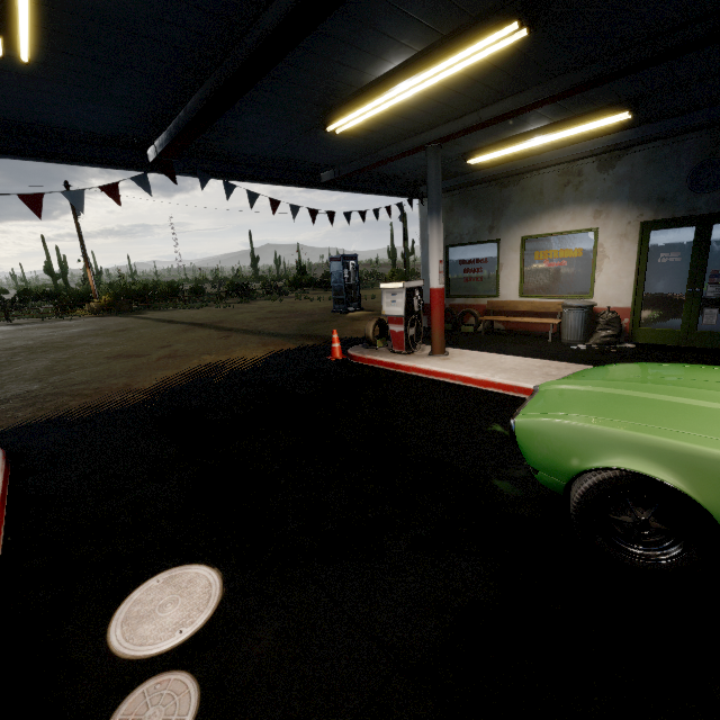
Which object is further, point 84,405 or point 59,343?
point 59,343

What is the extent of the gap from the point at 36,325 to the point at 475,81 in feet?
77.8

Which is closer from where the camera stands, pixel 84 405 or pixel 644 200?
pixel 84 405

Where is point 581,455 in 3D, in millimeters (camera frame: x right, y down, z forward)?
(1480, 636, 2410)

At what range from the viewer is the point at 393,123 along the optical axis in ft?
19.2

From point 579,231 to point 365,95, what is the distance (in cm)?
614

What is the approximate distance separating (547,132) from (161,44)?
624 centimetres

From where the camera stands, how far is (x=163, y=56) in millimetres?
3680

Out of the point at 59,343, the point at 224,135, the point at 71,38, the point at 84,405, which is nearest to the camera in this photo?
the point at 71,38

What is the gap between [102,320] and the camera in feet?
66.9

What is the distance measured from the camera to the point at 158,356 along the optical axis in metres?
10.4

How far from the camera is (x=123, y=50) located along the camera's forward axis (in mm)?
3523

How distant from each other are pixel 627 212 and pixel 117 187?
9.76 metres

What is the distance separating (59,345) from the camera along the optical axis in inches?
495

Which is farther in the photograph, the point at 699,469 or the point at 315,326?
the point at 315,326

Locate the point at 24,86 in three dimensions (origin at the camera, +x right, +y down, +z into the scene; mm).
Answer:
(-3731, -3044, 4000)

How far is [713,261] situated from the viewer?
6.85 metres

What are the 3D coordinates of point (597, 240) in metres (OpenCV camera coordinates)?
(5.31, -2.68, 8.04)

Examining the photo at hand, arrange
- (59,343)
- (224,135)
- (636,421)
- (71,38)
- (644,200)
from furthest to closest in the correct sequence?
(59,343) > (644,200) > (224,135) > (71,38) > (636,421)

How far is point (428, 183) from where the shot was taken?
6.67 m

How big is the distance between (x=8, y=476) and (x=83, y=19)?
187 inches

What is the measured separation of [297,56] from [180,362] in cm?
779

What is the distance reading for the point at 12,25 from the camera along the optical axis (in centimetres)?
292
